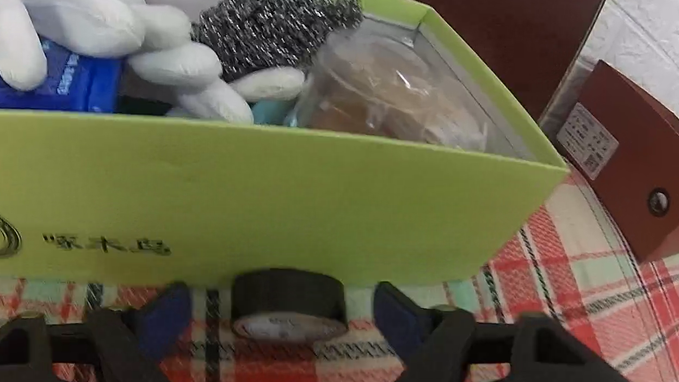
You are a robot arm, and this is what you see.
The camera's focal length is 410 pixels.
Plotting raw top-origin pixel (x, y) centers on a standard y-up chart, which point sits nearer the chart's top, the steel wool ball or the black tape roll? the black tape roll
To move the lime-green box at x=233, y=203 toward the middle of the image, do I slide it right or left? right
